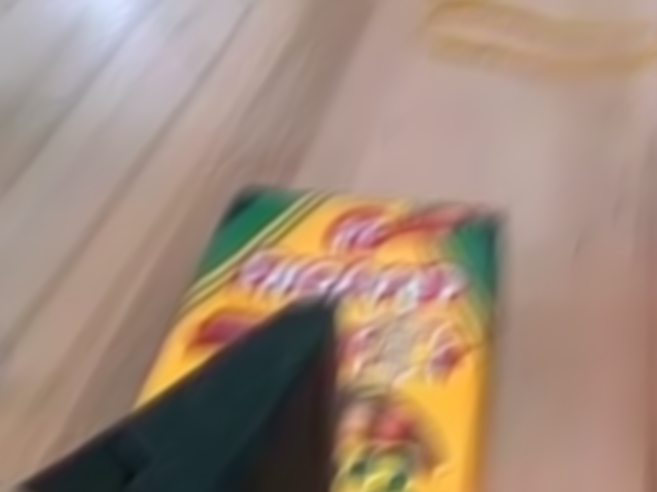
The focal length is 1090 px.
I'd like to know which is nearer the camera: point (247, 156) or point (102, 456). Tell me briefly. From the camera's viewpoint, the closer of point (247, 156) and point (102, 456) is point (102, 456).
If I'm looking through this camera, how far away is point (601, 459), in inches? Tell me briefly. Point (601, 459) appears at a camera distance of 10.1 inches.
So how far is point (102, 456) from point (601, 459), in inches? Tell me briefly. Point (102, 456) and point (601, 459) are 7.9 inches apart.
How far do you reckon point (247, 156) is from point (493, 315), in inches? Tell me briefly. The straight-line distance between point (247, 156) and point (493, 315) is 5.1 inches.
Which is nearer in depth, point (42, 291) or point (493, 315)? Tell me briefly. The nearer to the camera, of point (42, 291) and point (493, 315), is point (493, 315).
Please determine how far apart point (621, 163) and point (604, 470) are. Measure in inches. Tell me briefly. From point (621, 163) to point (604, 470) it is 4.9 inches.
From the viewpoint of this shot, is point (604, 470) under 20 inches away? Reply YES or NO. YES
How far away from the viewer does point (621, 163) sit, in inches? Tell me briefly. Point (621, 163) appears at a camera distance of 13.6 inches.
